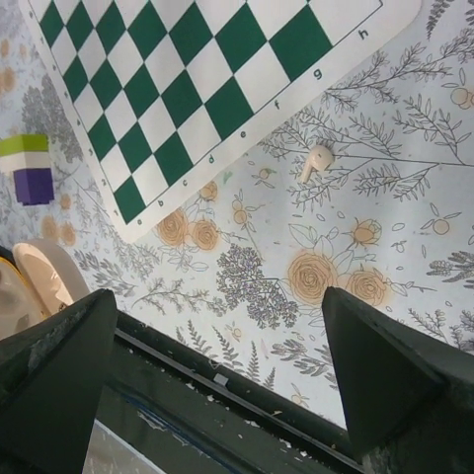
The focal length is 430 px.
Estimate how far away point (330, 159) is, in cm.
29.3
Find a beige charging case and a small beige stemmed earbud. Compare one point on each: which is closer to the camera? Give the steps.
Beige charging case: pixel (6, 296), depth ≈ 16.3 cm
Small beige stemmed earbud: pixel (320, 157), depth ≈ 29.3 cm
Depths: 16.3 < 29.3
Answer: beige charging case
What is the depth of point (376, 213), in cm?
28.5
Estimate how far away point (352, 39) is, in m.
0.276
